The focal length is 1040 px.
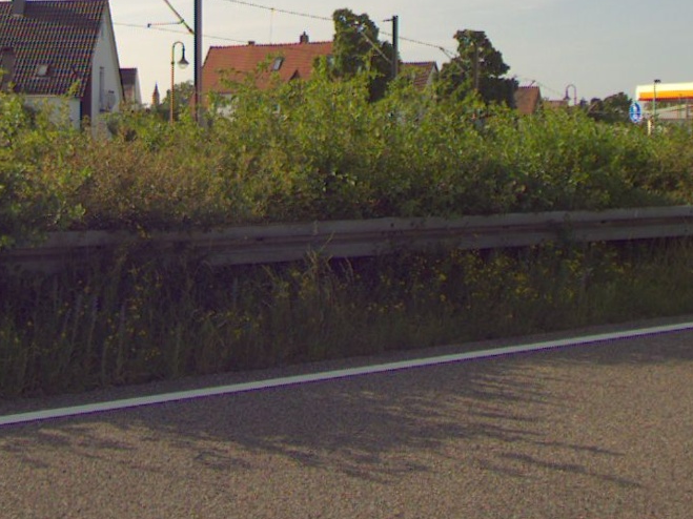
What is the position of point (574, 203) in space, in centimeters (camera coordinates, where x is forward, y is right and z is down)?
(998, 197, -51)

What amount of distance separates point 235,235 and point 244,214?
166 millimetres

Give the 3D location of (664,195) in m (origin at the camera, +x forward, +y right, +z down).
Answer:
(11.08, 3.00, -0.64)

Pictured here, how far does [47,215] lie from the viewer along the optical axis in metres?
6.06

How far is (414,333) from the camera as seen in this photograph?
7.71 meters

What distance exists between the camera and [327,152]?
831 cm

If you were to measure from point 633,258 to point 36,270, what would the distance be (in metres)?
5.92

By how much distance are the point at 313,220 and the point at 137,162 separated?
145cm

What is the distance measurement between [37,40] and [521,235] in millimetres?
42859

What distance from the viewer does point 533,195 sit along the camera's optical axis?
949cm

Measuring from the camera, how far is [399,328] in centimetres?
777

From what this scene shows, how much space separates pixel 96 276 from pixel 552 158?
5.34m

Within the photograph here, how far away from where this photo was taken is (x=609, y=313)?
885 centimetres

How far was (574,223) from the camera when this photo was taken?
996 centimetres

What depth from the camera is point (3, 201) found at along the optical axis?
554 cm

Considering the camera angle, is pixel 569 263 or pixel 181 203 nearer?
pixel 181 203

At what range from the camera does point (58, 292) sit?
21.1 ft

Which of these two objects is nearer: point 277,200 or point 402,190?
point 277,200

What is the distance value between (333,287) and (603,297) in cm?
254

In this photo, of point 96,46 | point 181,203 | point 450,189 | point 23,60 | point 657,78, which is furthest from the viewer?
point 657,78

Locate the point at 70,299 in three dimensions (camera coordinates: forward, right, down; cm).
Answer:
(636, -171, 26)

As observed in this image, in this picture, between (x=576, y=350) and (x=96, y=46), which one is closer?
(x=576, y=350)

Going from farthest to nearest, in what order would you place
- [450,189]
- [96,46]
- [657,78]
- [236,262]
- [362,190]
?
[657,78] → [96,46] → [450,189] → [362,190] → [236,262]
